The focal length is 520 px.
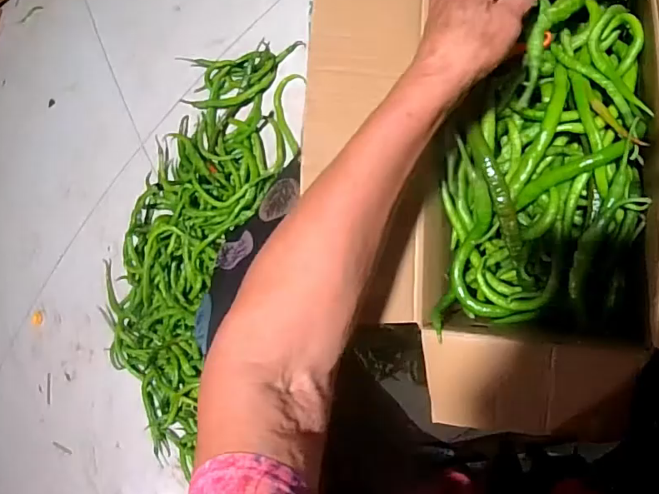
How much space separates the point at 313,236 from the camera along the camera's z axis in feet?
0.979

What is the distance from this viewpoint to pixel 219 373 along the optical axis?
0.946 ft

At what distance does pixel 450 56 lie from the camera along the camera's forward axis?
0.305 meters

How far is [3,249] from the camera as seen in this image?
1358 millimetres

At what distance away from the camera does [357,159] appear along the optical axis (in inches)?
12.09

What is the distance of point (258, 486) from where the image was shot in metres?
0.235

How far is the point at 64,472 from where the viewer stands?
4.011 feet

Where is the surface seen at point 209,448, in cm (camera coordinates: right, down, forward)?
(-7.0, 10.9, 26.6)

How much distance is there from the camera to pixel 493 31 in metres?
0.306

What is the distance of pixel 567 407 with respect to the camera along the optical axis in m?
0.376
